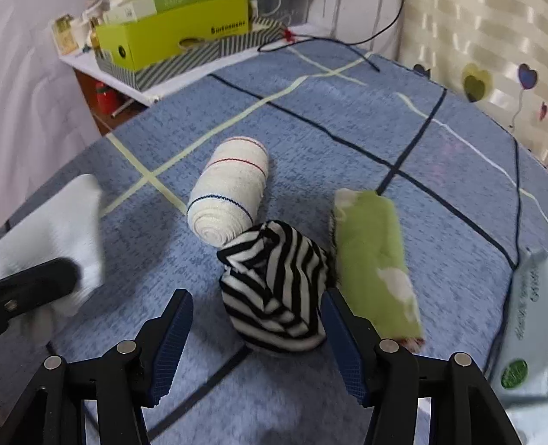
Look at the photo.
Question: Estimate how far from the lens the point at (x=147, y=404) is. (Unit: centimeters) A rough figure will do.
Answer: The depth is 6 cm.

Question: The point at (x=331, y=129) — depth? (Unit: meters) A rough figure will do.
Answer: 0.26 m.

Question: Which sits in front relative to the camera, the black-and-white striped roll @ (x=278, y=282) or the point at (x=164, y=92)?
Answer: The black-and-white striped roll @ (x=278, y=282) is nearer.

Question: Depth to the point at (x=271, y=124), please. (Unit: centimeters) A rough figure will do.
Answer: I'd say 26 cm.

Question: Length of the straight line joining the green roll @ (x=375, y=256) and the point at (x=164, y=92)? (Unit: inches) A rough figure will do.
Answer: About 13 in.

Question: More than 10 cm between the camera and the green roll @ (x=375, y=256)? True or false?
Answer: true

